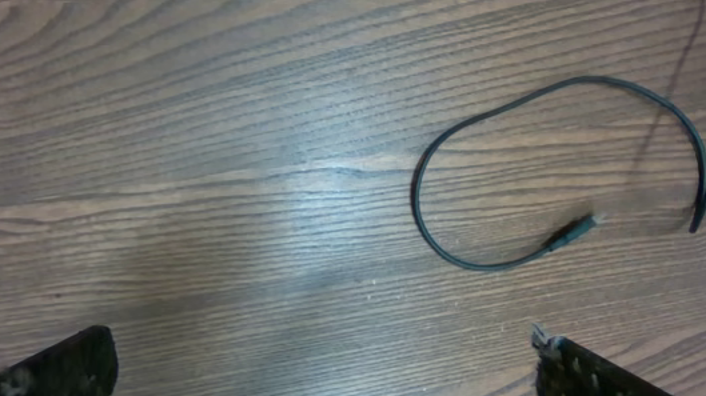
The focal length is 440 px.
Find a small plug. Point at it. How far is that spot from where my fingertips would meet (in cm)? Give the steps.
Where the fingertips would meet: at (329, 353), depth ≈ 9.5 cm
Small plug: at (582, 224), depth ≈ 31.3 cm
Ahead = object depth - fingertip depth = 31.3 - 9.5 = 21.8 cm
Right of the fingertips ≈ 18.2 cm
Down from the fingertips ≈ -1.6 cm
Total distance = √(ahead² + right² + down²) = √(21.8² + 18.2² + (-1.6)²) = 28.4 cm
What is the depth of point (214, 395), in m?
0.271
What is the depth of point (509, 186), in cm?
31.0
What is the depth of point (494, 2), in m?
0.318
